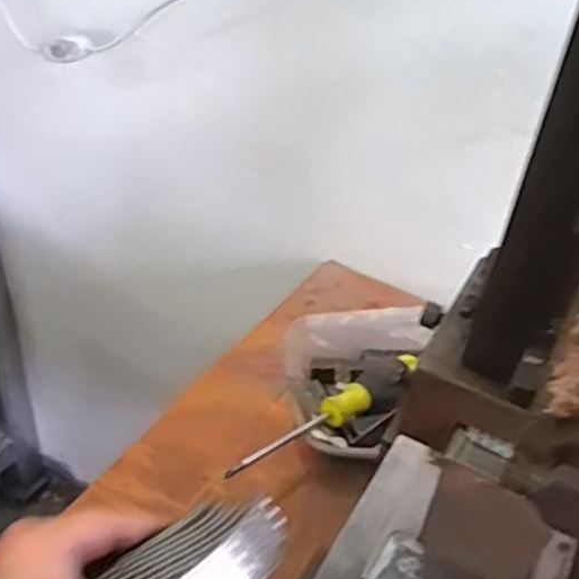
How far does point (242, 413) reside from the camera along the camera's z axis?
0.53 metres

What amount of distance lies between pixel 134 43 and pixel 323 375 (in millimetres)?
359

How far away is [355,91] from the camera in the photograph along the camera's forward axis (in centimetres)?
67.7

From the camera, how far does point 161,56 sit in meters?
0.66

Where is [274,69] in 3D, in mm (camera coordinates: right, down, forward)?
(-15, -214, 660)

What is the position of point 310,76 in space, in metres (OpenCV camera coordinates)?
(0.021, -0.210, 0.666)

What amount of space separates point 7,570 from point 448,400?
187 millimetres

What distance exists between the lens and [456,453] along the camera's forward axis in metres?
0.26

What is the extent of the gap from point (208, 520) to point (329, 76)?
47.4cm

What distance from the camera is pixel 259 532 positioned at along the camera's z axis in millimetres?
313

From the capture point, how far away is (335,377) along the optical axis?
0.54 metres

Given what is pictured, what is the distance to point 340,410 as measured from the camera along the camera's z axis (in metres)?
0.48

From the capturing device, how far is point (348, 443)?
1.569ft

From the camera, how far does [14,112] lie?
834 mm

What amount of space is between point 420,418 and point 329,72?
0.47 metres

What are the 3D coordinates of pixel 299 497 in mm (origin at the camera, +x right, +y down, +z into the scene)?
(7, 144, 480)
